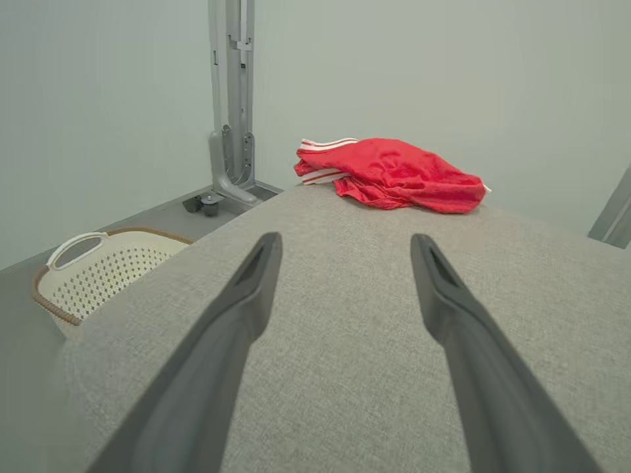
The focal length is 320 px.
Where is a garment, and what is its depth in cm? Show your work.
Pixel: (381, 171)
Edges: (295, 166), (481, 182)
Apparent size = √((481 − 295)² + (182 − 166)²) = 187 px
Actual size ≈ 26.8 cm
Depth = focal length × actual size ÷ apparent size = 320 × 26.8 ÷ 187 = 45.9 cm
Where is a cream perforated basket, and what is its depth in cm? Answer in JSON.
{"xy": [77, 284], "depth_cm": 59.1}
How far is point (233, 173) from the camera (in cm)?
106.4
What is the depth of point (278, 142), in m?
1.000
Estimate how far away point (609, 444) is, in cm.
19.7
